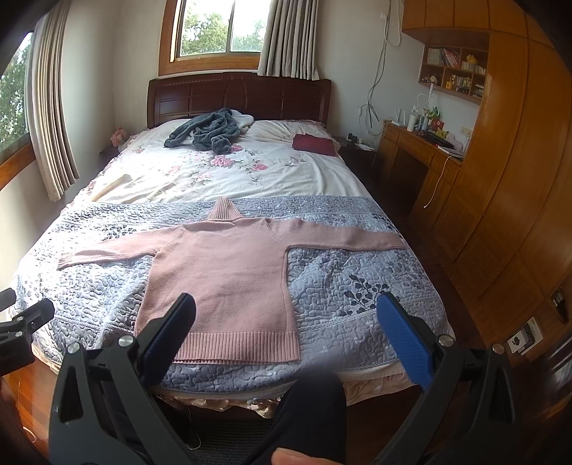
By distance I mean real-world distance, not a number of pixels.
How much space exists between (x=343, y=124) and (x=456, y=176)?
1357 millimetres

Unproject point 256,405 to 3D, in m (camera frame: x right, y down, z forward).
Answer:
(-0.086, 0.477, 0.471)

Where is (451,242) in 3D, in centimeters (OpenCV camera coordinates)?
(132.1, 6.6, 139.9)

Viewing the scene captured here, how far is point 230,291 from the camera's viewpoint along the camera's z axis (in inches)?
22.89

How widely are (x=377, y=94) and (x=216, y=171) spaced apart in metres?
2.027

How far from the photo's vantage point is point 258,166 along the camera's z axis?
1.265 m

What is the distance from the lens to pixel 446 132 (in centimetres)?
186.4

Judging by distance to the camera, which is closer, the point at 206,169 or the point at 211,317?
the point at 211,317

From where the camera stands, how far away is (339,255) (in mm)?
723

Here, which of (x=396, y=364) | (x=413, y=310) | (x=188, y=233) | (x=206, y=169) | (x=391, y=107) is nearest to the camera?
(x=396, y=364)

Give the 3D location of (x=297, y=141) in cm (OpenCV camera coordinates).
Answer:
(8.1, -72.7, 160.9)

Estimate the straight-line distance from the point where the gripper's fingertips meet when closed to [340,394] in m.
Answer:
0.385

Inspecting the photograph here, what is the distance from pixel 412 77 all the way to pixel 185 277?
9.801 ft

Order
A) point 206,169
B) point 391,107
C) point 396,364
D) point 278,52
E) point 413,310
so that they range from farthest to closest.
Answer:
1. point 391,107
2. point 278,52
3. point 206,169
4. point 413,310
5. point 396,364

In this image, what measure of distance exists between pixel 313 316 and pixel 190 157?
1.252 meters

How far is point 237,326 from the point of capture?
50.8 centimetres

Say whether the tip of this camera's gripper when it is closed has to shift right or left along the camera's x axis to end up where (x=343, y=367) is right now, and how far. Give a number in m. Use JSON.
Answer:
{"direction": "right", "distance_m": 0.134}

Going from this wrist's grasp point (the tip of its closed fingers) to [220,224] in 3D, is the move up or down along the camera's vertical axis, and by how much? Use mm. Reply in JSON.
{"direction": "up", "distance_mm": 73}

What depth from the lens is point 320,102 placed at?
74.15 inches

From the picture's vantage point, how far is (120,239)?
68.1 centimetres

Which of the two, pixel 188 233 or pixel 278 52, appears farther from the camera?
pixel 278 52

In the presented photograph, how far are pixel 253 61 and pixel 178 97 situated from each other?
0.810 meters

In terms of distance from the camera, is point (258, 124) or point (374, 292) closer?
point (374, 292)

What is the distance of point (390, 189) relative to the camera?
2.287 metres

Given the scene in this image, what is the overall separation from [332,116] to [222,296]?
86.95 inches

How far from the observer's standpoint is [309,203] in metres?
0.984

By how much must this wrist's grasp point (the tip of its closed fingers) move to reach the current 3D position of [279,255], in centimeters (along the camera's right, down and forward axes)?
(-2.5, 3.3, 57.3)
